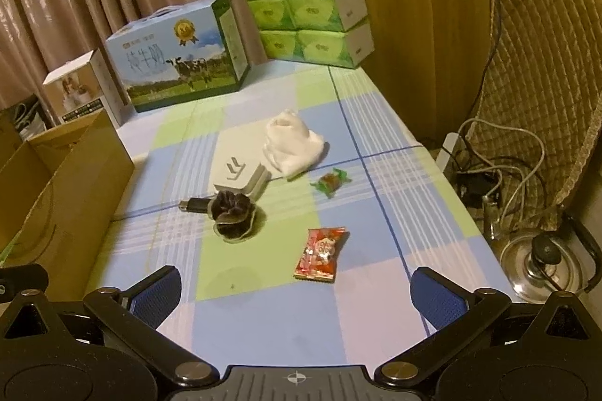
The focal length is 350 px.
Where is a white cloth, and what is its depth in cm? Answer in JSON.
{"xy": [292, 147], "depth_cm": 48.7}
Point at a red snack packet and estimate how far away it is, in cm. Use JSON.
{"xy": [316, 263], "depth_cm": 35.4}
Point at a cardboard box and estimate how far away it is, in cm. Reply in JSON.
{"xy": [180, 54], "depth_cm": 68.5}
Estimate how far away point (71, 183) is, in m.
0.412
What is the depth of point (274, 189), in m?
0.476
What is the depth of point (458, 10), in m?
0.802
